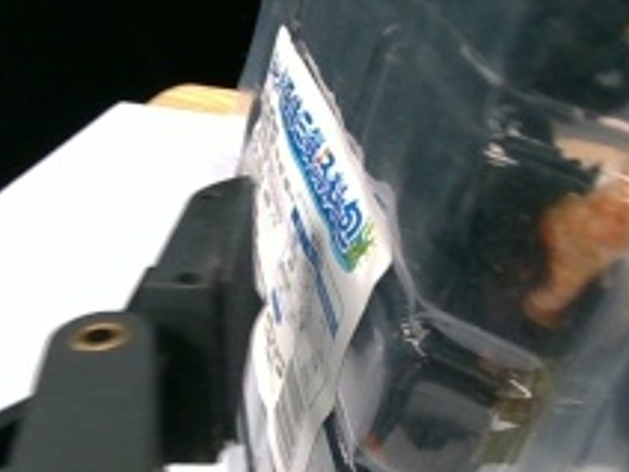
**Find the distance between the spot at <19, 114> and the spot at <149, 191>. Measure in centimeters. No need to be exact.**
I get 83 centimeters.

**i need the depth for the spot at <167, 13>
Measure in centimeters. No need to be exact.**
About 128 centimeters.

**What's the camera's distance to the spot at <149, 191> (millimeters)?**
The spot at <149, 191> sits about 407 millimeters away.

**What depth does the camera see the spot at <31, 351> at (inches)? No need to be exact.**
13 inches or so.

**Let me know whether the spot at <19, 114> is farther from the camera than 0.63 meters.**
yep

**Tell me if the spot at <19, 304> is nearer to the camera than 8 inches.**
nope

